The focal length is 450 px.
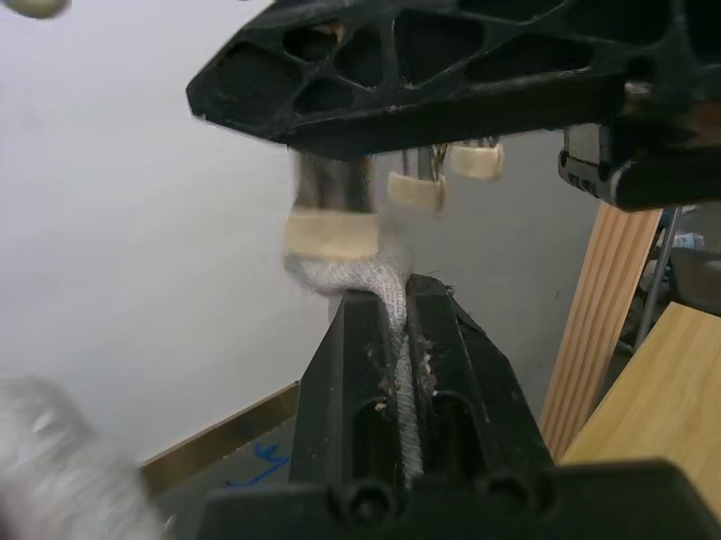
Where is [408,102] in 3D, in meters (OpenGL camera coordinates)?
(0.007, 0.023, -0.063)

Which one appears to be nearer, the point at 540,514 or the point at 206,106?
the point at 540,514

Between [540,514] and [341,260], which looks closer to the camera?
[540,514]

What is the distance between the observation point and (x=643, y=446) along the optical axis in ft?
0.951

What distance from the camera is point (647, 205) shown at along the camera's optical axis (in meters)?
0.071

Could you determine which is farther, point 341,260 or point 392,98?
point 341,260

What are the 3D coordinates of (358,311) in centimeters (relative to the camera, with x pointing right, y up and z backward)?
(0.0, -0.8, -8.6)

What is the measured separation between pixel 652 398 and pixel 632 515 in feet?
1.147

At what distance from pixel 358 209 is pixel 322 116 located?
0.028m

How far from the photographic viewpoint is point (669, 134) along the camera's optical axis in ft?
0.214

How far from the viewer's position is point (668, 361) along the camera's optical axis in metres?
0.370

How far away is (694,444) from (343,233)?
328 mm

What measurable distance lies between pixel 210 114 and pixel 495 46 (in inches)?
1.71

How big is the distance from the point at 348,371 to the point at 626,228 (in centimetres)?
33.3

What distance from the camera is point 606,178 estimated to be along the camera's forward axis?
0.242 ft

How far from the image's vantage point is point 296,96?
6.7 centimetres

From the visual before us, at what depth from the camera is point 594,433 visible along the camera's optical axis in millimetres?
295

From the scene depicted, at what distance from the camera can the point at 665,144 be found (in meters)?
0.067

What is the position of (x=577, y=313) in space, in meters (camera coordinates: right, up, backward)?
(0.190, -0.040, -0.390)

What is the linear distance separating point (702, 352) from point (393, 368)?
433mm

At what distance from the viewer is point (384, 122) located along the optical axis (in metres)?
0.065
